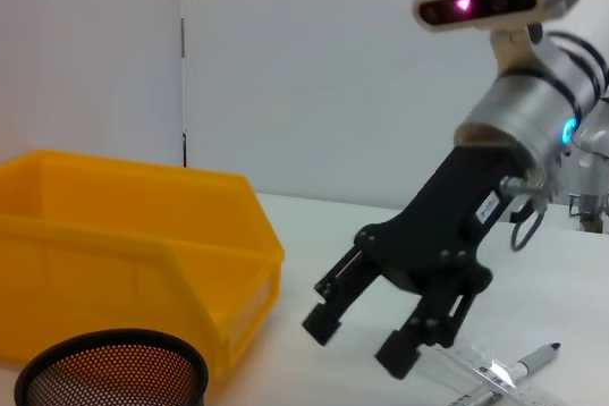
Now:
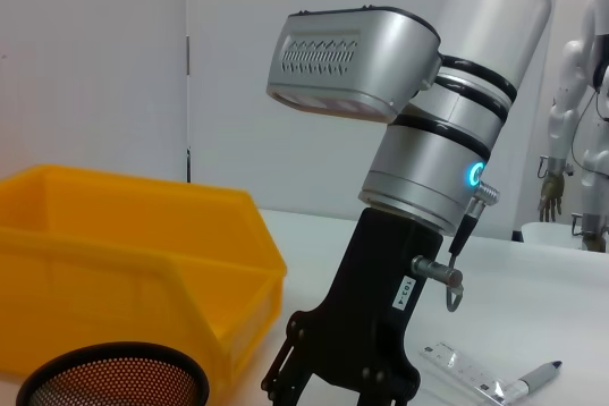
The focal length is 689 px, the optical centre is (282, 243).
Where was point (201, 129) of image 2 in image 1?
[197, 113]
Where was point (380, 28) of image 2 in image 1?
moved
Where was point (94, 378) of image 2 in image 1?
[93, 365]
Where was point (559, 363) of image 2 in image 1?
[558, 345]
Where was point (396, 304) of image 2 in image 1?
moved
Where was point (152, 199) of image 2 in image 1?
[148, 184]
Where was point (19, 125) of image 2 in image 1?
[13, 110]
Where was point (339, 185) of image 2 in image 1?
[336, 168]
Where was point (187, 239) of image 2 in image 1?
[184, 225]
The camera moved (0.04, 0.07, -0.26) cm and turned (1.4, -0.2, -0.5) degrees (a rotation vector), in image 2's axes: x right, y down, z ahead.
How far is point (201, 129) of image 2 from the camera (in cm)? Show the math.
In image 1: (197, 113)
Lens distortion: small
Corrected for the turn = (197, 113) rotated by (-1.4, 0.2, 0.5) degrees = (201, 130)
Disparity in y = 130 - 129 = 1 px, too small to triangulate
Estimated depth: about 85.5 cm
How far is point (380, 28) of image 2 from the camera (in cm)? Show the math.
In image 1: it moved, so can't triangulate
Estimated depth: about 30.0 cm
